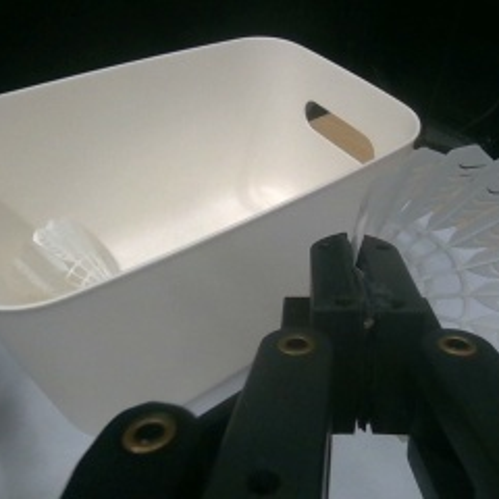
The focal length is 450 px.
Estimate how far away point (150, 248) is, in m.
0.390
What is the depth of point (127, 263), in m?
0.378
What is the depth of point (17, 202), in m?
0.316
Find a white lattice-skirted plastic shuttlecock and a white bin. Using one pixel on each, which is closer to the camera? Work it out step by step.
White lattice-skirted plastic shuttlecock: at (473, 221), depth ≈ 16.4 cm
White bin: at (163, 150), depth ≈ 36.8 cm
Depths: 16.4 < 36.8
Answer: white lattice-skirted plastic shuttlecock
